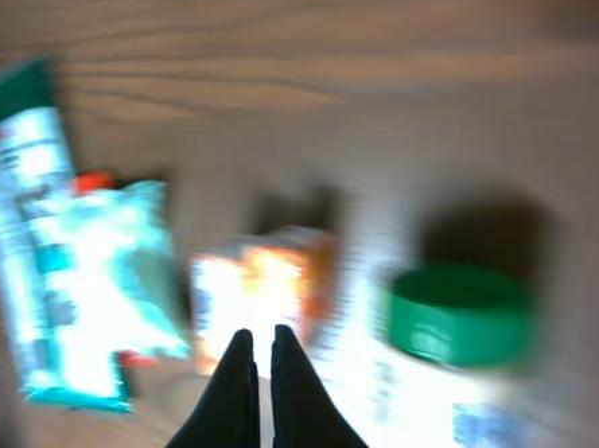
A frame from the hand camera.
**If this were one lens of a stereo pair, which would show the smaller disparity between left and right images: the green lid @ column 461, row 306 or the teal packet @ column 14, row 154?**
The teal packet

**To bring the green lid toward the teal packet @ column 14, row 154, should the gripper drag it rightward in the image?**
No

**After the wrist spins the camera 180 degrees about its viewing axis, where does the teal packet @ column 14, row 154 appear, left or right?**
Right

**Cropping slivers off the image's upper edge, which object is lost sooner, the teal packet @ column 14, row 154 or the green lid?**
The teal packet

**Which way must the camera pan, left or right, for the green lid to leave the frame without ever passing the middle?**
Left

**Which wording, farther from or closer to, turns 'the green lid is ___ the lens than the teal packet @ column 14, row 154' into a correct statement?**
Closer to

